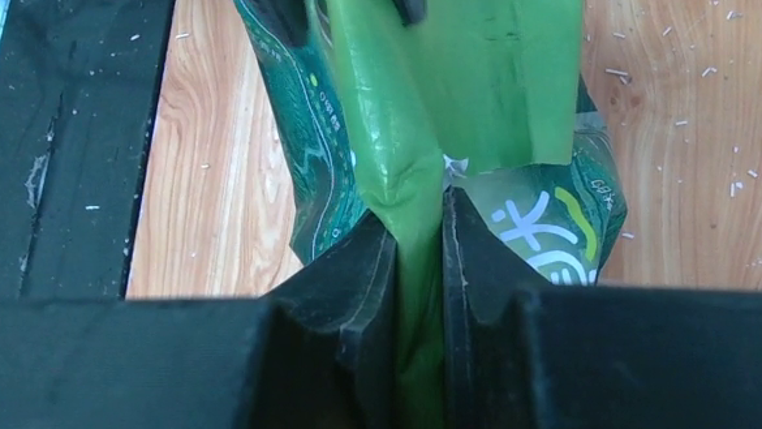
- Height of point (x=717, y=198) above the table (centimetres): 0.0
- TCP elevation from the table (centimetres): 15.0
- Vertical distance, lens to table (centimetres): 29.7
